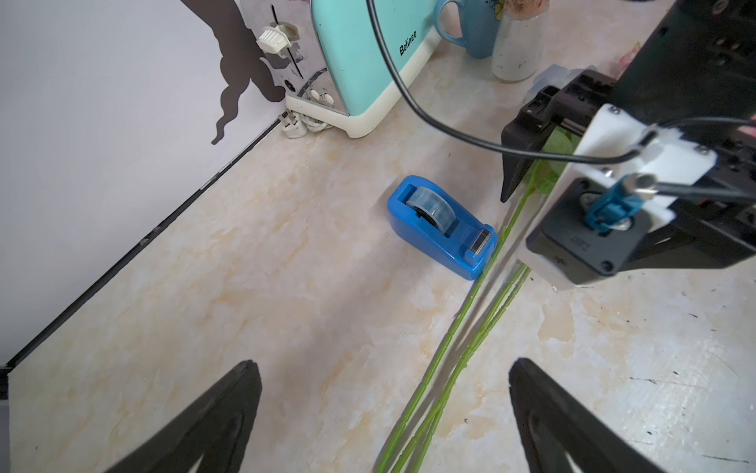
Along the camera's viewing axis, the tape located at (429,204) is 26.0 centimetres out.
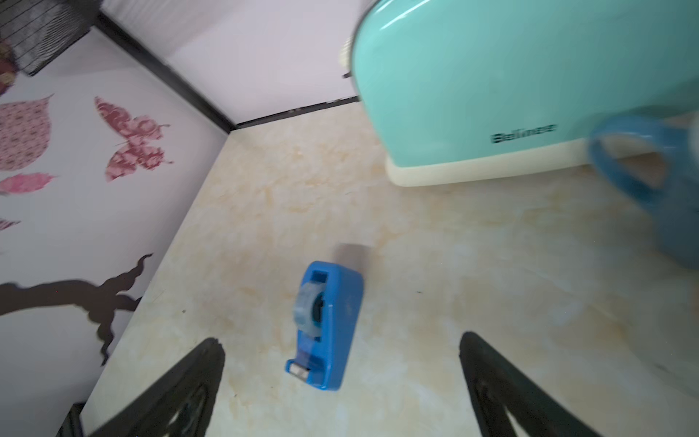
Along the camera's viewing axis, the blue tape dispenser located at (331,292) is 25.6 centimetres out.
